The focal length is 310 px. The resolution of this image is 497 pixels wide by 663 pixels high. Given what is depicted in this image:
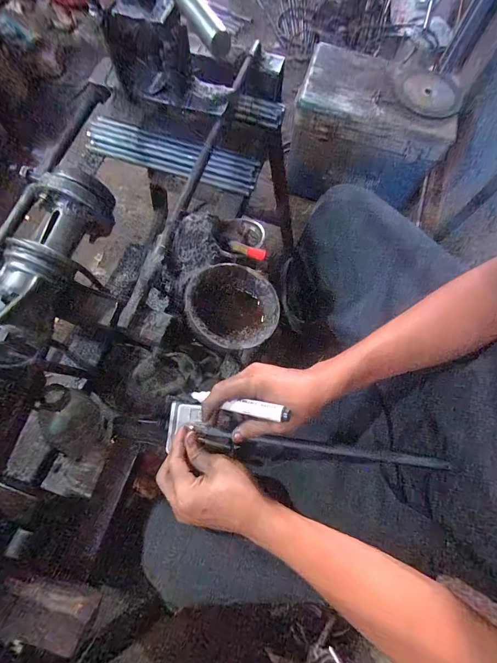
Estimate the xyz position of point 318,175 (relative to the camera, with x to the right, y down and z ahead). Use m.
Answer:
(0.257, -0.566, 1.138)

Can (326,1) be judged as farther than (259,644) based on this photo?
Yes

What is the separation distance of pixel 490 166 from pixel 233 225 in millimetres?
992

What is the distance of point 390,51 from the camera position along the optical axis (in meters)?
1.356

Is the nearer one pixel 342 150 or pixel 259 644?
pixel 259 644

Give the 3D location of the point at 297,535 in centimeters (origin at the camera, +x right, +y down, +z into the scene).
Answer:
(4.9, 20.3, 31.1)

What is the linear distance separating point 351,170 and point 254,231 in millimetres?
782

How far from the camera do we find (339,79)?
100.0 centimetres

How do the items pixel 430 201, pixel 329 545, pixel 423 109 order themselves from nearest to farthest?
1. pixel 329 545
2. pixel 423 109
3. pixel 430 201

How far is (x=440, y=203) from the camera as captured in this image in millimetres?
1109

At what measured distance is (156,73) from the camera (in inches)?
17.33

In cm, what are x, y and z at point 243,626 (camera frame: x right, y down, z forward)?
(-1.4, 78.8, 83.5)

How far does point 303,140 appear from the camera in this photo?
41.29 inches

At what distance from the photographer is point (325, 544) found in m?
0.312

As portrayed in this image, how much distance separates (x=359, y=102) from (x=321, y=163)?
19.6cm

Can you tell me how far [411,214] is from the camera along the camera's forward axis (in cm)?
116.5

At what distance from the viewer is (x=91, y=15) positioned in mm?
383

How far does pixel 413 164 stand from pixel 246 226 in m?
0.824

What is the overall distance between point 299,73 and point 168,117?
1.625m

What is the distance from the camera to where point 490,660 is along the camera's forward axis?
0.241 m

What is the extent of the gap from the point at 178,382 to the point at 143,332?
8.0 cm

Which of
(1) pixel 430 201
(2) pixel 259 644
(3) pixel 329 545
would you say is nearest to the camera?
(3) pixel 329 545

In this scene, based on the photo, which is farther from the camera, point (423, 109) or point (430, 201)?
point (430, 201)
